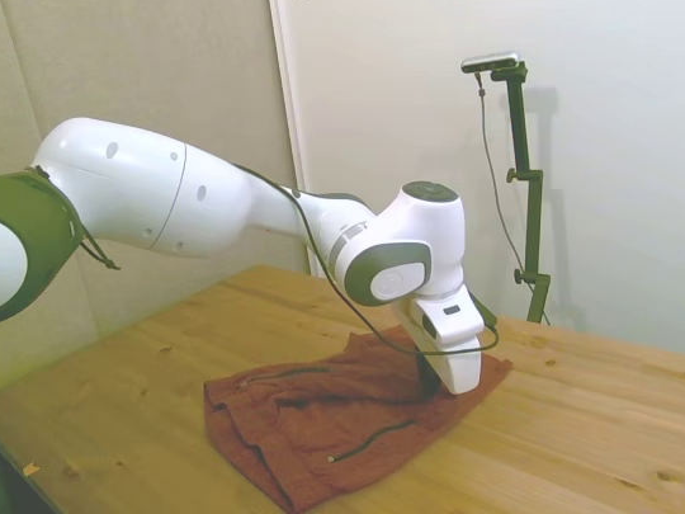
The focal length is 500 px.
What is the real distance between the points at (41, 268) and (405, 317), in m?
0.517
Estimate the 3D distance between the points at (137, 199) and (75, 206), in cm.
4.7
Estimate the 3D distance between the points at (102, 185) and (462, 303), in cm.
44.1
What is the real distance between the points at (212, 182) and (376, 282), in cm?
22.1
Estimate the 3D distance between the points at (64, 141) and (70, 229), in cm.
7.4
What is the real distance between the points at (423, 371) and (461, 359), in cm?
14.6
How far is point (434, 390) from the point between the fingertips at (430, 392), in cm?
2.2
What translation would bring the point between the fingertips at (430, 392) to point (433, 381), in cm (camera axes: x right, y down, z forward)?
-0.3, -3.0, -3.5
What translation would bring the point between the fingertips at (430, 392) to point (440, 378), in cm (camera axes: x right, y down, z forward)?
0.9, -3.2, -3.2
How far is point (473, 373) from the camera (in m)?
0.618
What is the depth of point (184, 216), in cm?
43.4
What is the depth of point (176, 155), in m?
0.442
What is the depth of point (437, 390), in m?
0.744
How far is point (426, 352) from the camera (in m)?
0.687
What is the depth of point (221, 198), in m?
0.450
